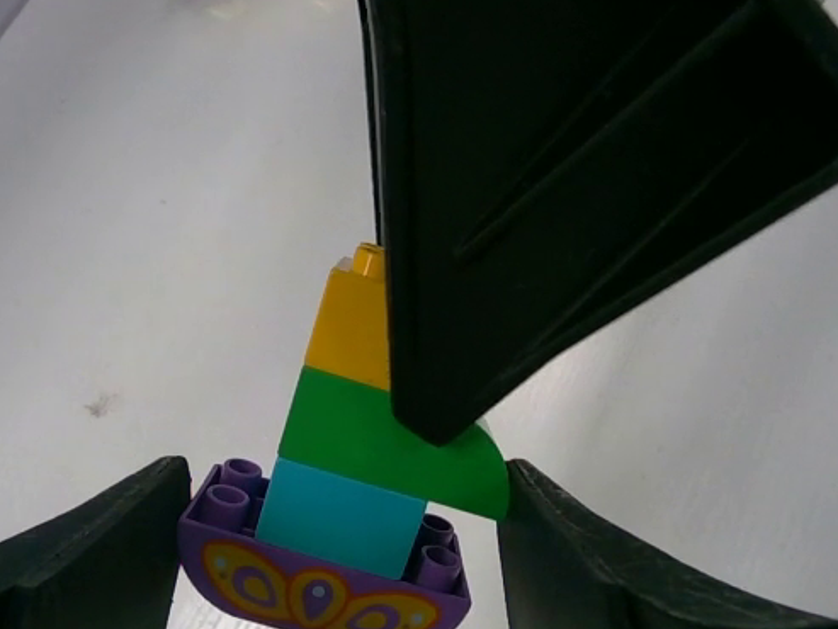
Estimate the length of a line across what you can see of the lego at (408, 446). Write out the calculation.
True span ≈ 4.4 cm
Endpoints: (289, 411), (507, 476)
Span in pixels = √((507 - 289)² + (476 - 411)²) = 227 px
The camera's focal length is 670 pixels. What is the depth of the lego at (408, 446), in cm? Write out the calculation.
Distance from the camera = focal length × true span / span in pixels = 670 × 4.4 / 227 = 13.0 cm
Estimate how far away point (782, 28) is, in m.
0.074
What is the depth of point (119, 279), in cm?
42.1
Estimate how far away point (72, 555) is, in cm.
9.1
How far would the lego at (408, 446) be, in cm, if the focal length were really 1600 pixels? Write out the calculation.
Distance from the camera = focal length × true span / span in pixels = 1600 × 4.4 / 227 = 31.0 cm
